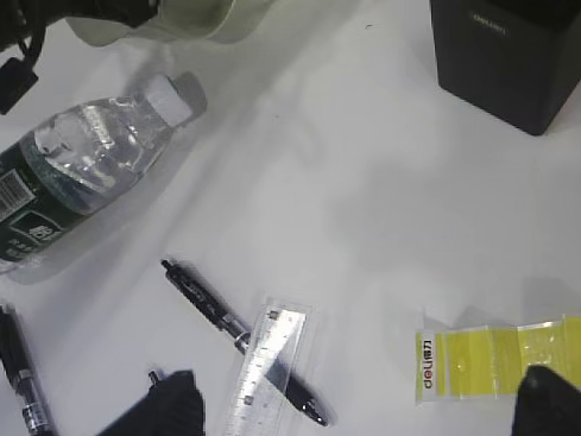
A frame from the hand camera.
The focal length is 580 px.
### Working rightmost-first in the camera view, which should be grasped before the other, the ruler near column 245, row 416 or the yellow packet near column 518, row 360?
The yellow packet.

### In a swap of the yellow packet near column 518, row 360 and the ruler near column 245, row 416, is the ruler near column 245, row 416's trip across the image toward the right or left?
Right.

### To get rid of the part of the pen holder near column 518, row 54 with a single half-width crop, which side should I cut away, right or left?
Right.

